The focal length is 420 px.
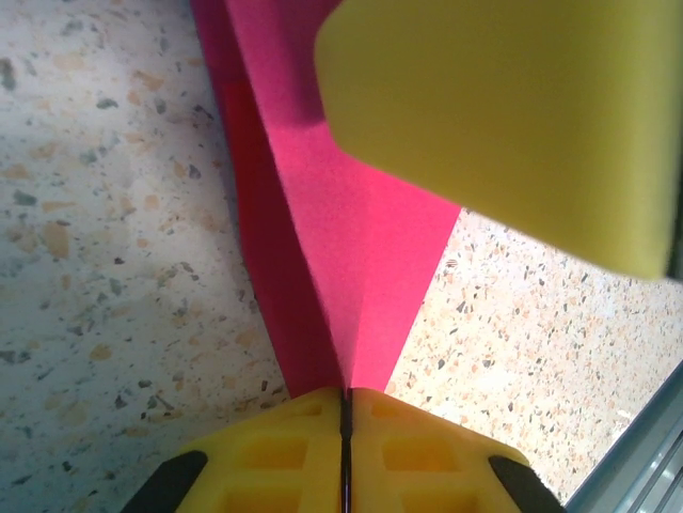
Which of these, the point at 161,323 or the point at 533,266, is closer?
the point at 161,323

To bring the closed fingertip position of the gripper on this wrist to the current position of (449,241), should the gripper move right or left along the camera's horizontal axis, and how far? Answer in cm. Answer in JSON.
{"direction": "right", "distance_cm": 3.0}

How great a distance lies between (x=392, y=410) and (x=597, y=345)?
5.93 inches

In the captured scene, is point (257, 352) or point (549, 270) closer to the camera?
point (257, 352)

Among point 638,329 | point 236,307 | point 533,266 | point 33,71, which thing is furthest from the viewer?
point 638,329

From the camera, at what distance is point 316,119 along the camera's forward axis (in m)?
0.072

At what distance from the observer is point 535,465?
162mm

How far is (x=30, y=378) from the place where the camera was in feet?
0.212

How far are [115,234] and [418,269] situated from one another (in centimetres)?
6.9

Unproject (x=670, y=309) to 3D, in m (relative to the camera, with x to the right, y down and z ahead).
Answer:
(0.191, 0.031, 0.239)

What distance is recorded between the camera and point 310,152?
2.92 inches

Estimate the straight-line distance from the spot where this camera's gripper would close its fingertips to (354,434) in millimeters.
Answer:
25

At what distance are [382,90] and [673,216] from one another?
0.029 m

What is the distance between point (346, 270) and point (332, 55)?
48 millimetres

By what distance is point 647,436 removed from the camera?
0.787 ft

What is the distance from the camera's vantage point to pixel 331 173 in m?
0.079

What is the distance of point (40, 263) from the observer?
6.4 cm

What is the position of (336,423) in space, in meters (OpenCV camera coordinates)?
(-0.001, 0.029, 0.072)

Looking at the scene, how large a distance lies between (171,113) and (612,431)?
0.787 ft

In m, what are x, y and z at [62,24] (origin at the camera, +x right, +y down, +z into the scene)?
(-0.042, -0.035, 0.063)

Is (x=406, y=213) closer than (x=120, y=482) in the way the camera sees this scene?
No

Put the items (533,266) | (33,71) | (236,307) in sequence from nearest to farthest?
(33,71) → (236,307) → (533,266)

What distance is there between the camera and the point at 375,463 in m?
0.061

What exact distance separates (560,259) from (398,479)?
13.0 cm

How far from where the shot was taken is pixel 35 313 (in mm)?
64

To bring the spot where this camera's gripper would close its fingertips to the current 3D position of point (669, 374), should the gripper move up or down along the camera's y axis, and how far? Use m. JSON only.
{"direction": "down", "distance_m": 0.038}

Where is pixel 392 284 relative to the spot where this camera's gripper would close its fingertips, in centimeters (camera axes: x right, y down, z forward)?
(1.1, -2.7, 0.9)
